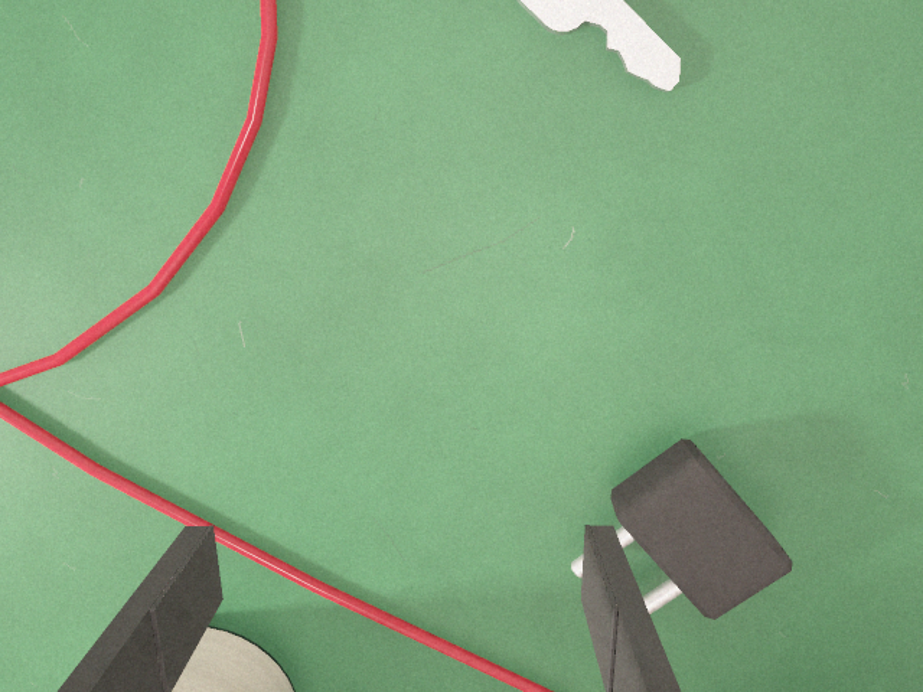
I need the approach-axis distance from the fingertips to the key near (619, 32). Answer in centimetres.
Looks like 5.8 centimetres.
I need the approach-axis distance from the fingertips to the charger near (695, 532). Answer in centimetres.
Looks like 4.1 centimetres.
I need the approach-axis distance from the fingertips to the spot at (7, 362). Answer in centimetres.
Looks like 7.0 centimetres.
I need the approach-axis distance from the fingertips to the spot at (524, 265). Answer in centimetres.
Looks like 6.1 centimetres.
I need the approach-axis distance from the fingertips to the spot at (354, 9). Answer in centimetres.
Looks like 6.5 centimetres.
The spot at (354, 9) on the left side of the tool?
yes
